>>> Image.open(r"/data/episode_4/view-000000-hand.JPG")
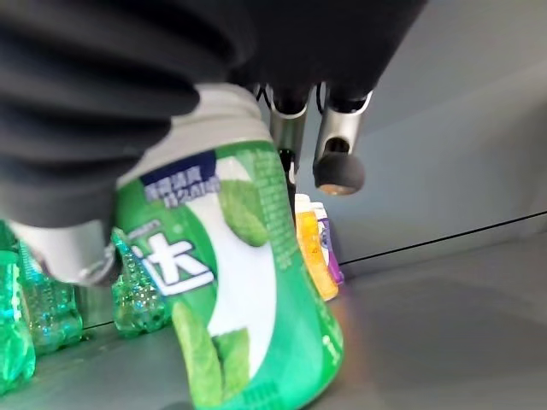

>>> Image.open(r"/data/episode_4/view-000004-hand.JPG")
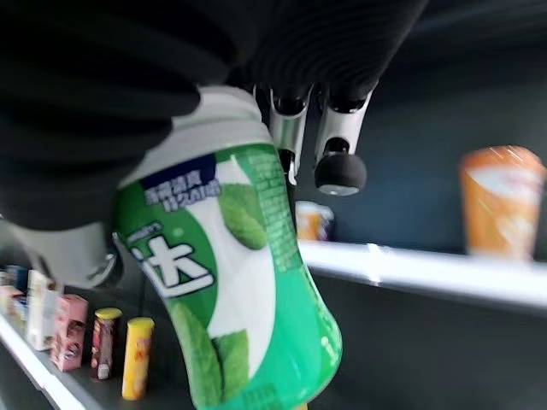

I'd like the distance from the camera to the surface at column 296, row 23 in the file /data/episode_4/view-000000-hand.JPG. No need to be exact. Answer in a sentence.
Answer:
That's 55 mm.
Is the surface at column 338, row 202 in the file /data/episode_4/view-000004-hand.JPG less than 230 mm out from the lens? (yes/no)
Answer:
No.
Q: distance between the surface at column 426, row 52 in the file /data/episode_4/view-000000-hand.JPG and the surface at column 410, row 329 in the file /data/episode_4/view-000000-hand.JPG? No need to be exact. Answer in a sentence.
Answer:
It's about 303 mm.
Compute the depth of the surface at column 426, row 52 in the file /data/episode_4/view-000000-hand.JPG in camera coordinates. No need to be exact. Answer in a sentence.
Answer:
It's about 283 mm away.
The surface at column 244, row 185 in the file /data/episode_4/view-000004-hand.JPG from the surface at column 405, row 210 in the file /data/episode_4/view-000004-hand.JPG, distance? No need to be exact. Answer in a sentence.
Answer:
My estimate is 509 mm.
